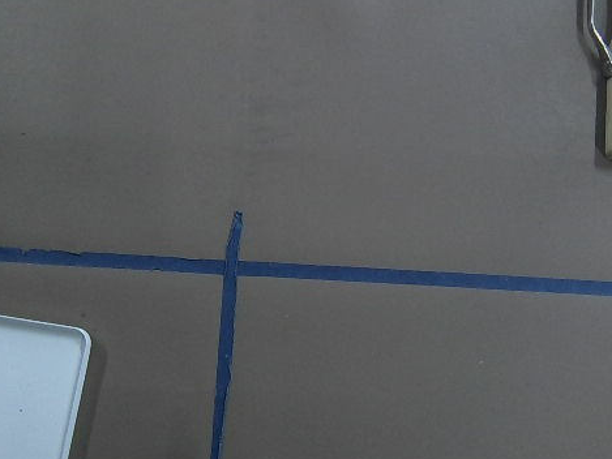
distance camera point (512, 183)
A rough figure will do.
About 42 cm
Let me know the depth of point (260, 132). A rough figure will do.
About 42 cm
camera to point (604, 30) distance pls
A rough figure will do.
About 43 cm
